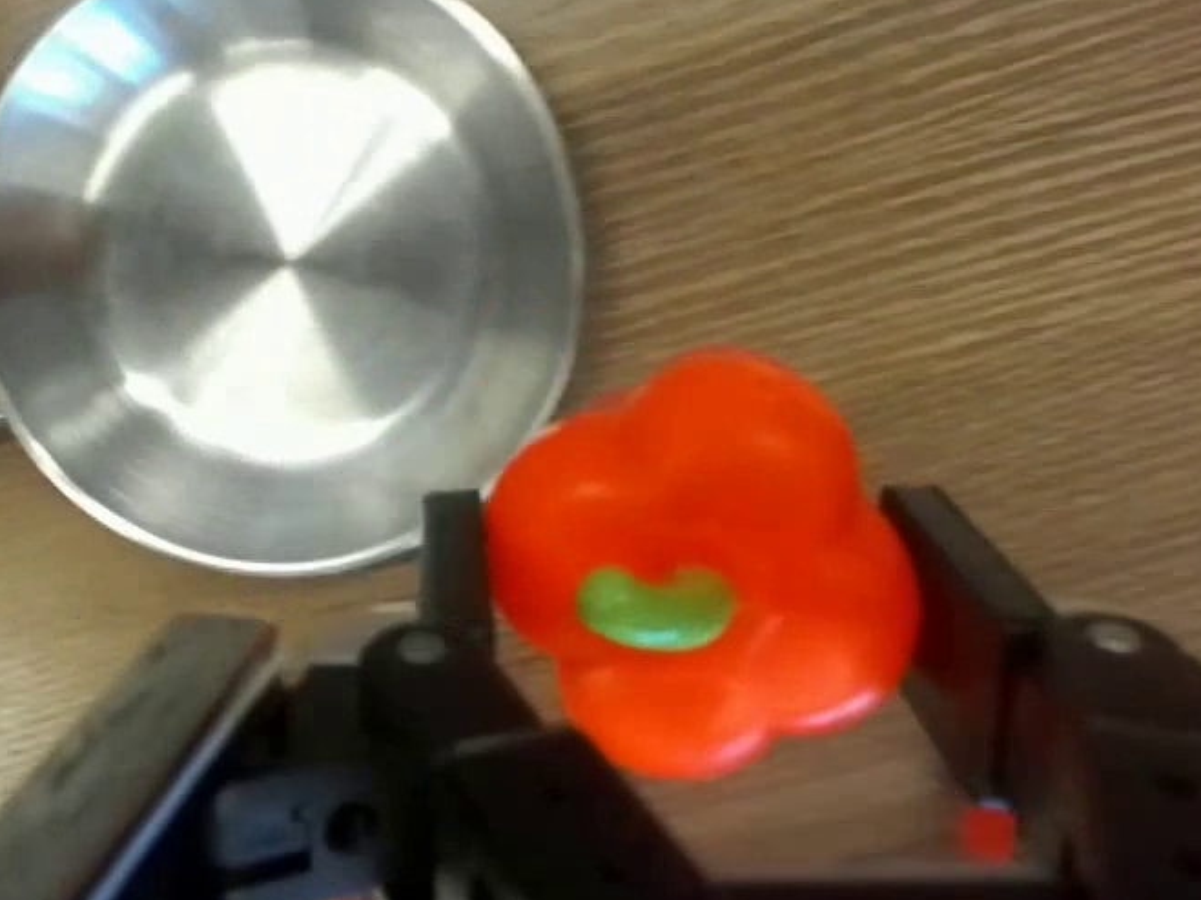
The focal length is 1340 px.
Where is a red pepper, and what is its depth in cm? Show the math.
Position in the image: (698, 554)
Endpoints: (541, 651), (861, 491)
Span in the image = √((861 - 541)² + (651 - 491)²) = 358 px
Actual span ≈ 4.6 cm
Distance = focal length × actual span / span in the image = 1340 × 4.6 / 358 = 17.2 cm
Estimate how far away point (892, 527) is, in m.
0.168
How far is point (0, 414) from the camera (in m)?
0.337
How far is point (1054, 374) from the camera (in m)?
0.309
